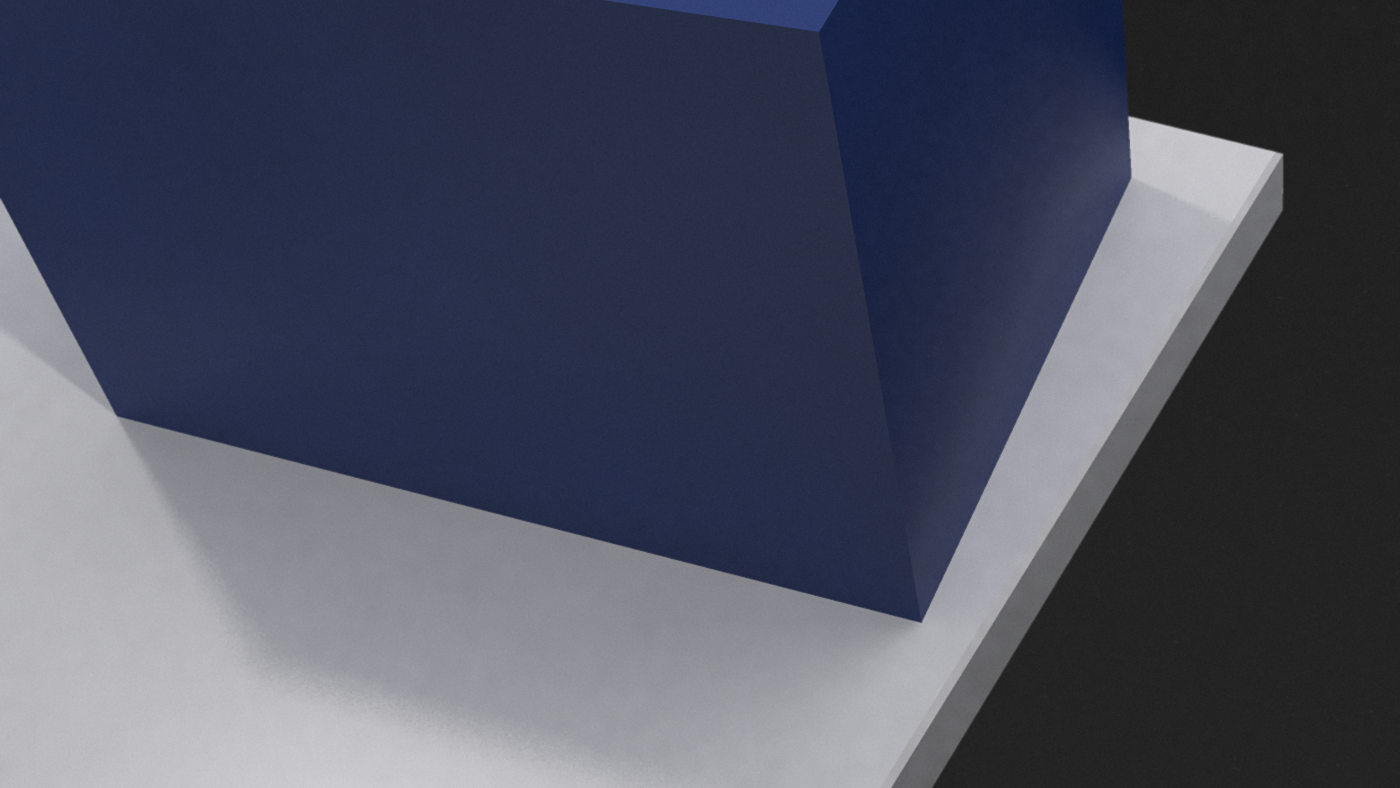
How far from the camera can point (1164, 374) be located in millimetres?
741

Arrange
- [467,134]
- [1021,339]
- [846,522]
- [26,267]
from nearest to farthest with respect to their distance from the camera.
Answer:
[467,134], [846,522], [1021,339], [26,267]

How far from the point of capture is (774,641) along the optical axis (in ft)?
2.22

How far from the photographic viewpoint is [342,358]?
0.70 metres

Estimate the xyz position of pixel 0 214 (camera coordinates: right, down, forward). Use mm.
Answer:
(-270, -69, 883)

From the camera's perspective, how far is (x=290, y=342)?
0.71m

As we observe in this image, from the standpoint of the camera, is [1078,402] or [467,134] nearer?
[467,134]

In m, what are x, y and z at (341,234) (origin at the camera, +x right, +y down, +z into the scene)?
(-0.103, -0.046, 0.653)

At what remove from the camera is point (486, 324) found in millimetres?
655

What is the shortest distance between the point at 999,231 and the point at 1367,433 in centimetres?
125.9

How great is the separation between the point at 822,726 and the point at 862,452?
3.35 inches

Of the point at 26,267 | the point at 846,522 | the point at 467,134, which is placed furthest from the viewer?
the point at 26,267

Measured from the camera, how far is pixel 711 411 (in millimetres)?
639

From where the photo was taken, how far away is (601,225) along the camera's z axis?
59.9 centimetres

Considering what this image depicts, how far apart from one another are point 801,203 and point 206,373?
26.6 centimetres

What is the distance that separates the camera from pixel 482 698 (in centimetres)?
68.1

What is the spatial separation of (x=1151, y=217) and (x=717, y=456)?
20.3 centimetres

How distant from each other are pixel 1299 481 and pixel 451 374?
126.2cm

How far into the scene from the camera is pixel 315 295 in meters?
0.68

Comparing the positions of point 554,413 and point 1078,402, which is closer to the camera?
point 554,413

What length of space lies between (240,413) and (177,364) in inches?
1.02

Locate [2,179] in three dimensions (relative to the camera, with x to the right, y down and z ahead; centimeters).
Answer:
(-21.7, -6.7, 71.1)

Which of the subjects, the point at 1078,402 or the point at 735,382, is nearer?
the point at 735,382
